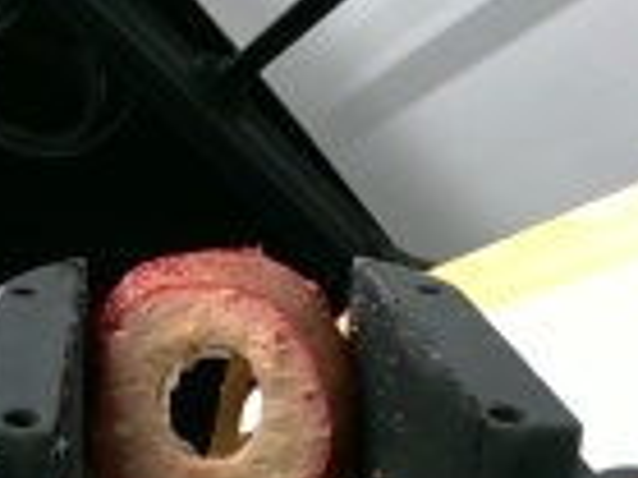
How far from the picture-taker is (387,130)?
5.917 ft

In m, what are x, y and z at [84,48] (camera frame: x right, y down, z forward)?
(-0.367, -0.298, 1.537)

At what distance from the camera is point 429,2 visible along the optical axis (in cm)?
161.7

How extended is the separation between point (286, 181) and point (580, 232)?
1071mm

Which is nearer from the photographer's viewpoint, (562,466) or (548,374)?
(562,466)

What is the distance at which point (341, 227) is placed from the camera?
1607 mm

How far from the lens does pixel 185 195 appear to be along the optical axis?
1.663 metres

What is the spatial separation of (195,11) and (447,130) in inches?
18.84

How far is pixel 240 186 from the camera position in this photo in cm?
158.6

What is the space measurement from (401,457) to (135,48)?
1.451m

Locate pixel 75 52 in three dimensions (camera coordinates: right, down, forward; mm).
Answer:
(-385, -294, 1546)

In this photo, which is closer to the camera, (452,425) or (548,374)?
(452,425)

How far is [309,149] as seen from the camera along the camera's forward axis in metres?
1.620

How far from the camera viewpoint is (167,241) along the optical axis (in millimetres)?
1627

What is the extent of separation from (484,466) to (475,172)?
1.719m

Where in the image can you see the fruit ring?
(218, 402)

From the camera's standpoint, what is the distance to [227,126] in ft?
5.027
